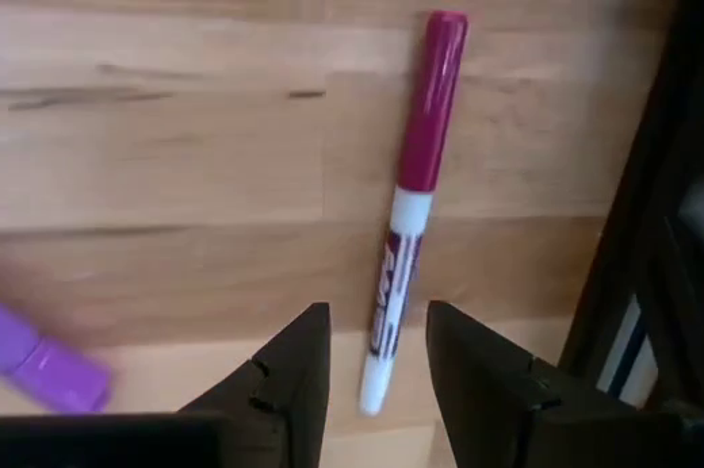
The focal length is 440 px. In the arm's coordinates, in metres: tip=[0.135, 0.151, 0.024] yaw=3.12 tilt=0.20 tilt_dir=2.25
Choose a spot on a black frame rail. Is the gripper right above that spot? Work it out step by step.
Black frame rail: at (658, 203)
Where the gripper would land: (357, 238)
Offset right in the image ≈ 0.092 m
Offset up in the image ≈ 0.014 m
Image right, in the arm's axes = (cos(yaw), sin(yaw)) = (cos(3.12), sin(3.12)) = (-1.000, 0.022)
Image up, in the arm's axes = (-sin(yaw), cos(yaw)) = (-0.022, -1.000)
Move = offset right × image right + offset up × image up = 0.092 × (-1.000, 0.022) + 0.014 × (-0.022, -1.000) = (-0.092, -0.012) m
Goal = tip + move = (0.135, 0.151) + (-0.092, -0.012) = (0.043, 0.139) m
Distance to move = √((-0.092)² + (-0.012)²) = 0.093 m
Lined up (within 0.02 m)? 0.093 ≥ 0.02, so no
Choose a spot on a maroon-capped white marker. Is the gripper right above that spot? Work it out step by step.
Maroon-capped white marker: at (404, 230)
Where the gripper would land: (357, 238)
Offset right in the image ≈ 0.013 m
Offset up in the image ≈ 0.006 m
Image right, in the arm's axes = (cos(yaw), sin(yaw)) = (cos(3.12), sin(3.12)) = (-1.000, 0.022)
Image up, in the arm's axes = (-sin(yaw), cos(yaw)) = (-0.022, -1.000)
Move = offset right × image right + offset up × image up = 0.013 × (-1.000, 0.022) + 0.006 × (-0.022, -1.000) = (-0.013, -0.006) m
Goal = tip + move = (0.135, 0.151) + (-0.013, -0.006) = (0.122, 0.145) m
Distance to move = √((-0.013)² + (-0.006)²) = 0.014 m
Lined up (within 0.02 m)? 0.014 < 0.02, so yes
